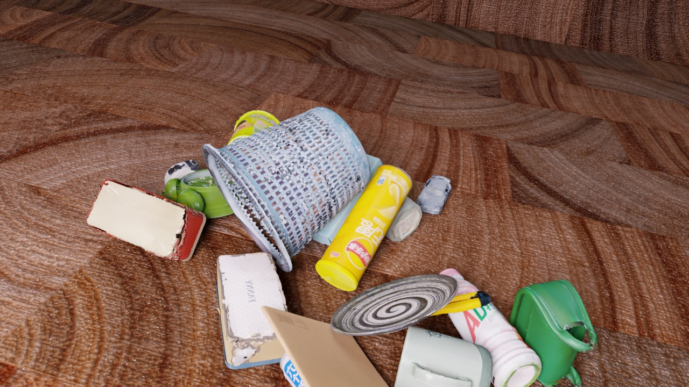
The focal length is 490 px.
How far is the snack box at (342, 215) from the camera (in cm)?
86.9
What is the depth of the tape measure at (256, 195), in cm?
91.9
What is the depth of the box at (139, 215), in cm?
77.0
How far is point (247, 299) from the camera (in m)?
0.657
